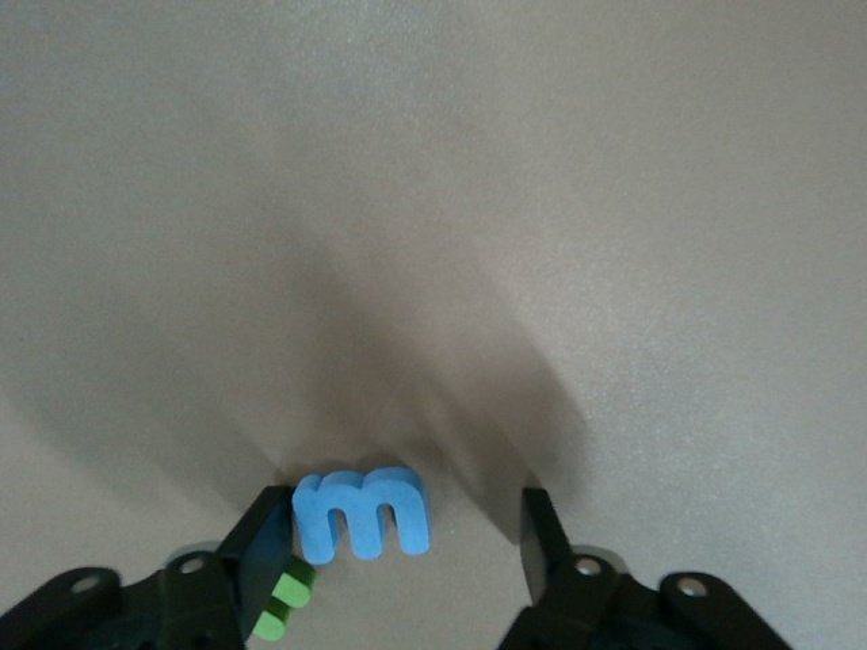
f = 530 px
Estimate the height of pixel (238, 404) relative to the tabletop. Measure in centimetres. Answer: Measured up from the tabletop, pixel (238, 404) is at 0.0 centimetres.
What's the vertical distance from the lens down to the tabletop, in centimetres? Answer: The camera is 13.7 centimetres above the tabletop.
